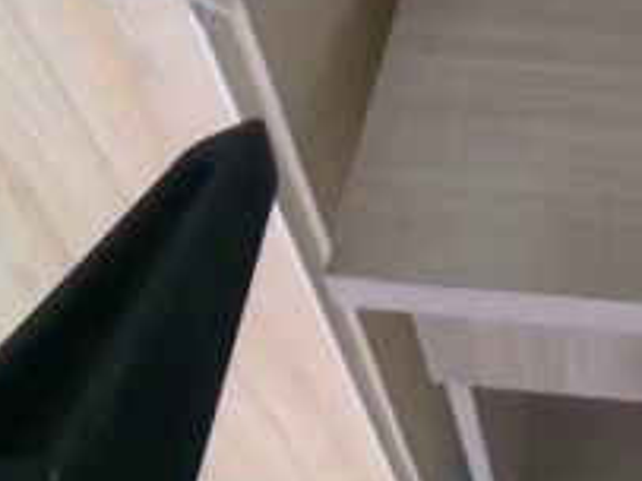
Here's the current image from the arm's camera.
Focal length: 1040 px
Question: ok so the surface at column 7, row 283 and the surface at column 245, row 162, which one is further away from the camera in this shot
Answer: surface at column 7, row 283

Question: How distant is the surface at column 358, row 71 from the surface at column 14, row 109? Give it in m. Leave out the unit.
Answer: 0.169

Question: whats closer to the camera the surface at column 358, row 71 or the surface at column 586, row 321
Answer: surface at column 586, row 321

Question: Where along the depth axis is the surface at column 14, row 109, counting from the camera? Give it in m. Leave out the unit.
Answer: 0.541

